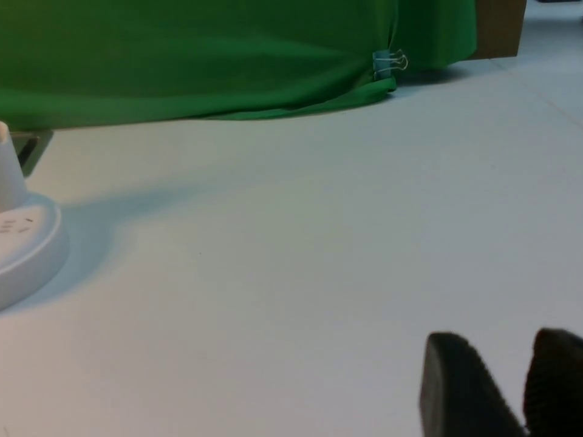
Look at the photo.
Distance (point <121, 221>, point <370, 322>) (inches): 9
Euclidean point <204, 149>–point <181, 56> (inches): 5
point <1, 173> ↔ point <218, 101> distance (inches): 11
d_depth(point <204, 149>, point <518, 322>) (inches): 10
